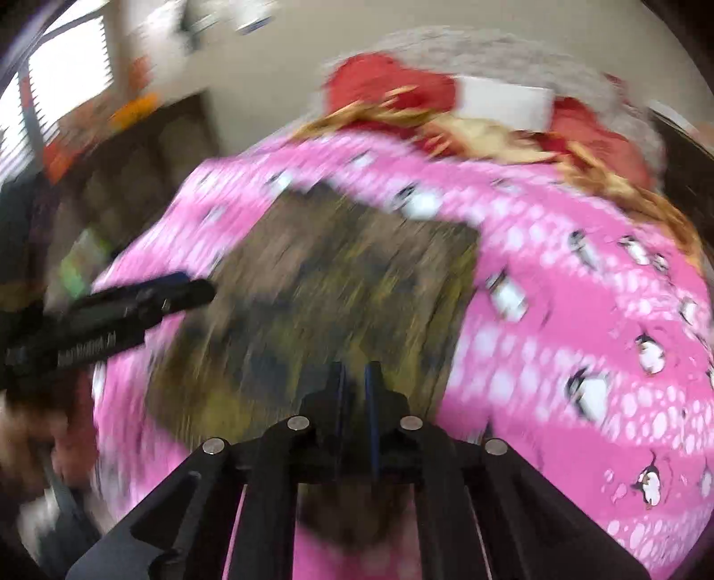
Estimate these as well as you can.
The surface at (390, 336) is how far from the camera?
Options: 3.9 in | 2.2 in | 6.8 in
6.8 in

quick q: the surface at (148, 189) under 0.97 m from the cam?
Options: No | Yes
No

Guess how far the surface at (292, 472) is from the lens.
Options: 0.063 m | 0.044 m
0.063 m

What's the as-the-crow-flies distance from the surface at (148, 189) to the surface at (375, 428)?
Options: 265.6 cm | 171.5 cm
265.6 cm

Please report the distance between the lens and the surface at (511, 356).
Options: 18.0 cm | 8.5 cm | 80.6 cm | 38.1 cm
18.0 cm

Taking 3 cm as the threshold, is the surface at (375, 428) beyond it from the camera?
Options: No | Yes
Yes

